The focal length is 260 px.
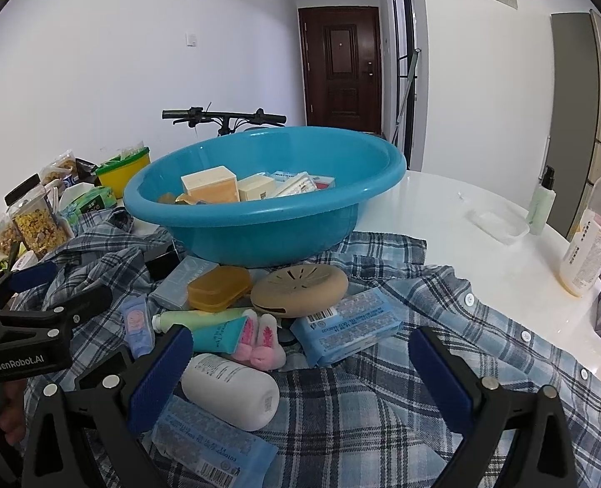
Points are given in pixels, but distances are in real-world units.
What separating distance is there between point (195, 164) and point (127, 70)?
841 millimetres

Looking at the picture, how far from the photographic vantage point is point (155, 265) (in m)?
0.254

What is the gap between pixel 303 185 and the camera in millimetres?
270

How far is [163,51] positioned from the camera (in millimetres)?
835

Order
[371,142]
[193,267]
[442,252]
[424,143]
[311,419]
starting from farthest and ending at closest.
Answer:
[424,143] → [371,142] → [442,252] → [193,267] → [311,419]

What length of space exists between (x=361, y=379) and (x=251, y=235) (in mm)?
140

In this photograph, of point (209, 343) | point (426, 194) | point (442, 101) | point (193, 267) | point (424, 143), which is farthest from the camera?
point (424, 143)

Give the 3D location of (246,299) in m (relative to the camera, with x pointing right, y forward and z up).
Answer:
(-0.047, 0.217, -0.048)

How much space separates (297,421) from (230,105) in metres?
1.875

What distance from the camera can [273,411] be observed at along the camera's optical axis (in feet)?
0.420

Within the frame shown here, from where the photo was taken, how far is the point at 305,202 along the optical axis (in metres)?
0.173

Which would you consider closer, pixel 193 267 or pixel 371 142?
pixel 193 267

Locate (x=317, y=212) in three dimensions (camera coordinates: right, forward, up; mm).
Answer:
(11, 175, 22)

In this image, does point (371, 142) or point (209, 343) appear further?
point (371, 142)

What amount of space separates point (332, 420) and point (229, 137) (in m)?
0.445

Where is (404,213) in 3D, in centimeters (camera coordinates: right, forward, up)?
(15.2, 35.1, 4.5)

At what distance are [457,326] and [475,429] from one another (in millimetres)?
168

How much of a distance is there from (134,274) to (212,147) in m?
0.256

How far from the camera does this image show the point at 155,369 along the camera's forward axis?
6.8 centimetres

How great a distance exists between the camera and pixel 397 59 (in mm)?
2247

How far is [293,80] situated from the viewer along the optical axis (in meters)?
2.948

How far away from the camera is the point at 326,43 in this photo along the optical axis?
302.8cm

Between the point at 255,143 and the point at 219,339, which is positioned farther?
the point at 255,143
